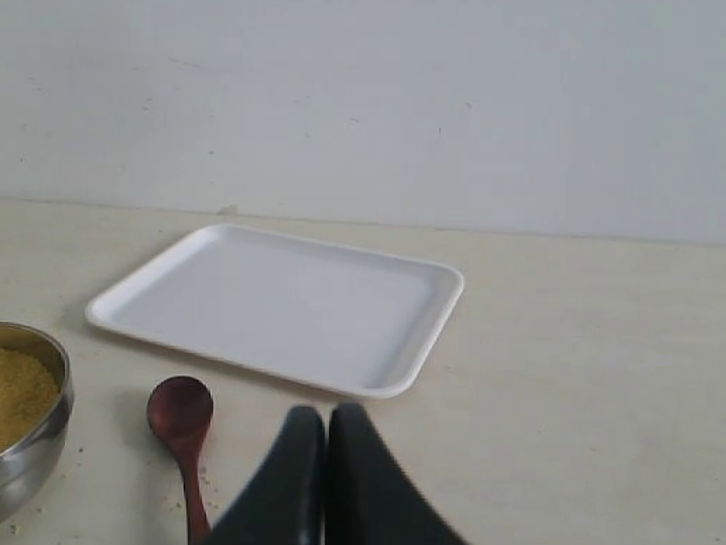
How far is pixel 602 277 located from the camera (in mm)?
604

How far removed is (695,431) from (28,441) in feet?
1.228

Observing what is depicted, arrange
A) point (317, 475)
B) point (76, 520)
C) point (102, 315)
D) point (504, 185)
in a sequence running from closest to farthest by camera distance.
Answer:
point (317, 475)
point (76, 520)
point (102, 315)
point (504, 185)

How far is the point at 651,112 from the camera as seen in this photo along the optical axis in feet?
1.980

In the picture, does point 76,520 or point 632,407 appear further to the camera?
point 632,407

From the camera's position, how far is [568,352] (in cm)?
50.5

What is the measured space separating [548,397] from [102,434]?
281 mm

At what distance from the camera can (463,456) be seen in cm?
40.9

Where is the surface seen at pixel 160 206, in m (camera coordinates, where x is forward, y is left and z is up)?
(0.716, 0.211, 0.068)

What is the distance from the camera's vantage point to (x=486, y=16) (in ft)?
1.906

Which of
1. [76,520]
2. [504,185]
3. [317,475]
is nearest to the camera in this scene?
[317,475]

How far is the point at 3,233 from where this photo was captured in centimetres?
65.8

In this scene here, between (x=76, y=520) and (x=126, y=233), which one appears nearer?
(x=76, y=520)

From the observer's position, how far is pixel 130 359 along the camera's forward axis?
18.96 inches

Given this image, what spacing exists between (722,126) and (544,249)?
0.572ft

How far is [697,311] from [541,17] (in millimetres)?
264

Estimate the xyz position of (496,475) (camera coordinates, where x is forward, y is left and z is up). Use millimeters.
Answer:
(396, -74, -113)

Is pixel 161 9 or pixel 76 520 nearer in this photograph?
pixel 76 520

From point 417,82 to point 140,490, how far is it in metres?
0.410

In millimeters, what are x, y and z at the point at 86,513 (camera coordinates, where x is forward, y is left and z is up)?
(362, 145, -126)

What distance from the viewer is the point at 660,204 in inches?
25.45

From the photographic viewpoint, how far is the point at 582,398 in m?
0.459

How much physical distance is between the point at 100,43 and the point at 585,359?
19.78 inches
